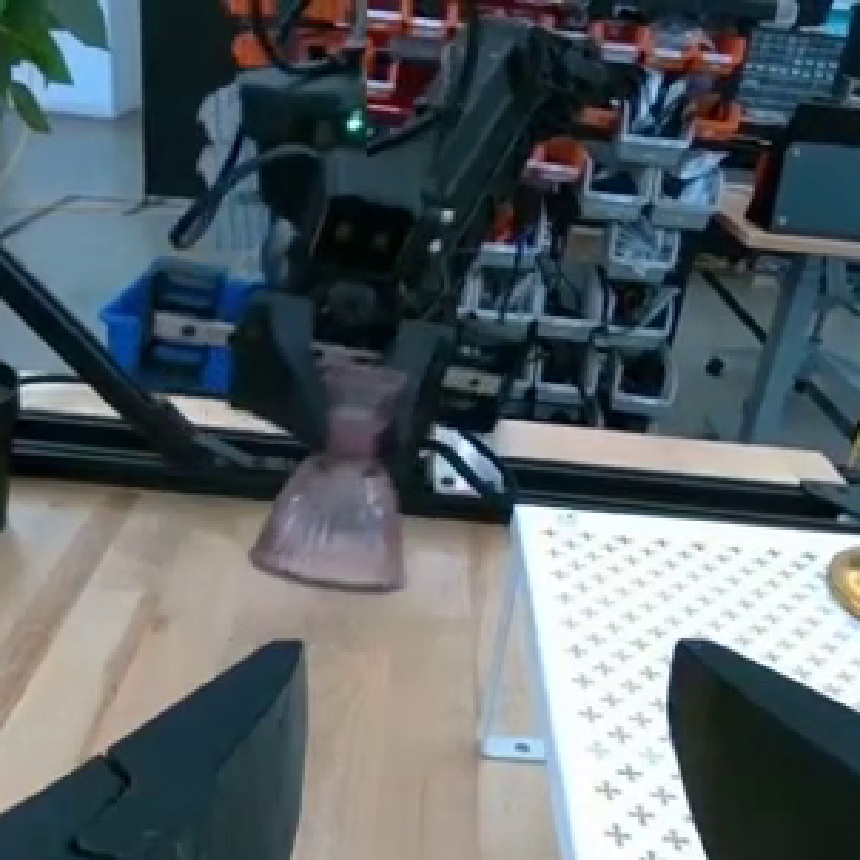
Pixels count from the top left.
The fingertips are 0.26 metres off the work surface.
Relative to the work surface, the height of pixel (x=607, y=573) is 0.14 metres.
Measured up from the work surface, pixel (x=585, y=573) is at 0.14 metres.
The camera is 0.33 metres above the work surface.
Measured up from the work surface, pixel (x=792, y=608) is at 0.14 metres.
